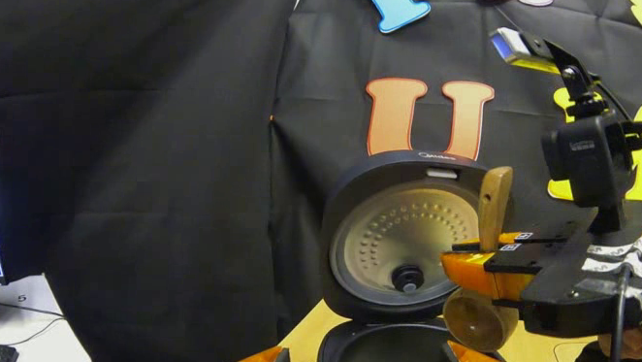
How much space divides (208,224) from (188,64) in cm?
47.5

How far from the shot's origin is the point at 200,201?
741 millimetres

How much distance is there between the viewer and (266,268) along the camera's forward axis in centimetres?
83.5

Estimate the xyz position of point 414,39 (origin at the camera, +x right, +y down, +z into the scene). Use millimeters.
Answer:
(223, -430, 701)

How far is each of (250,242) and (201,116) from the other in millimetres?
399

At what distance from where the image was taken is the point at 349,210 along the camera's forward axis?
26.8 centimetres

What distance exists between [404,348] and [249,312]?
61.9 cm

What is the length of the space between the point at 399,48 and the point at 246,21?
43.2 cm

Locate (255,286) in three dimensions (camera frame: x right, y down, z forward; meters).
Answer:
(-0.196, 0.334, 0.819)

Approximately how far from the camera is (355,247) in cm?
30.3

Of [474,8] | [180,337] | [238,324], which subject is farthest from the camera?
[238,324]

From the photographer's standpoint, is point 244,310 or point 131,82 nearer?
point 131,82

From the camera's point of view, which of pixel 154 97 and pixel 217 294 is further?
pixel 217 294

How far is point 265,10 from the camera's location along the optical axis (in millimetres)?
780

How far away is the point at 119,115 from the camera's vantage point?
623mm

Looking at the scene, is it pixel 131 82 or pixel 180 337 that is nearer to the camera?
pixel 131 82

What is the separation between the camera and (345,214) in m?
0.270

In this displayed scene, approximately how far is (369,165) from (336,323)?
486 millimetres

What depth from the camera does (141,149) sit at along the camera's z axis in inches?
26.20

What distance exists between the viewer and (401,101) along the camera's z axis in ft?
2.300

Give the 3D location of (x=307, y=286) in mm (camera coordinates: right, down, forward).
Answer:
(-42, 326, 798)

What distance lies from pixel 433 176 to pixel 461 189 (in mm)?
35

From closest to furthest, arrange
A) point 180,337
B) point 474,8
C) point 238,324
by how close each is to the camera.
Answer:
point 474,8 → point 180,337 → point 238,324
